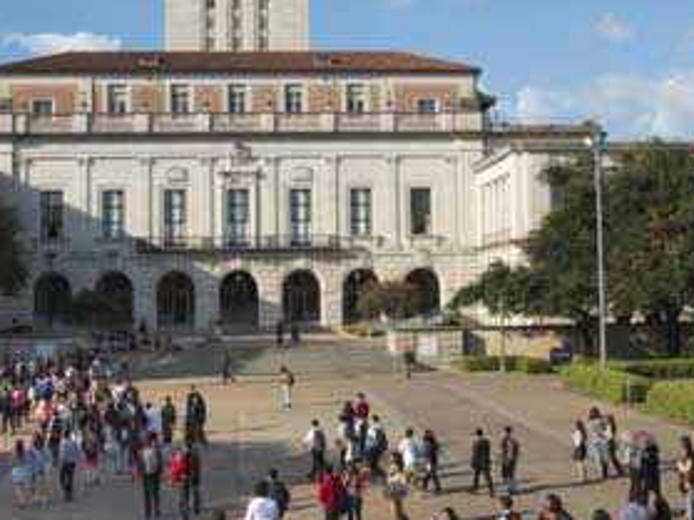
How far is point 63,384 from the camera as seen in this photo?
3480cm

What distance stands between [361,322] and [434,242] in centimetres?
740

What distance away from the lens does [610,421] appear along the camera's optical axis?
2394cm

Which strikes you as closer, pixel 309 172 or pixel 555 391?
pixel 555 391

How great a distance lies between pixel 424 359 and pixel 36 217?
1198 inches

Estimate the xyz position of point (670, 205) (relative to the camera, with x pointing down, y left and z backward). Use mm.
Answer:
(-2304, -13143, -49880)

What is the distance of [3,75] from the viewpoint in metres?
73.7

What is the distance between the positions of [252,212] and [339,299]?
25.1 ft

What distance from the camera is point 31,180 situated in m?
72.0

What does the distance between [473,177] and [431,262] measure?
593cm

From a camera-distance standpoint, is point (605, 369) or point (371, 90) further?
point (371, 90)

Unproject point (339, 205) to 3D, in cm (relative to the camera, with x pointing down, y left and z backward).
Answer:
(-346, 55, -7408)

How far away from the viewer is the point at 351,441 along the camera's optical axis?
64.5ft

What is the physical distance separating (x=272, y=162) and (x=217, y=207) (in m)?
4.44

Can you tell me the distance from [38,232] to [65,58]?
12.4 metres

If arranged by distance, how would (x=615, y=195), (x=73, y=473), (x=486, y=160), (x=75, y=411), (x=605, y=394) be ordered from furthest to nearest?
1. (x=486, y=160)
2. (x=615, y=195)
3. (x=605, y=394)
4. (x=75, y=411)
5. (x=73, y=473)

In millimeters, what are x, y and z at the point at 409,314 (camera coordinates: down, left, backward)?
(3127, -3504, -69669)

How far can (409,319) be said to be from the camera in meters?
66.1

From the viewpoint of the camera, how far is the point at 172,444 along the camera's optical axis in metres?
25.5

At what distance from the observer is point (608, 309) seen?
5119cm

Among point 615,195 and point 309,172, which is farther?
point 309,172

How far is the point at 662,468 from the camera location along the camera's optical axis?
25532 millimetres

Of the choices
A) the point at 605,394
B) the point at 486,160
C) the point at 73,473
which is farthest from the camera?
the point at 486,160
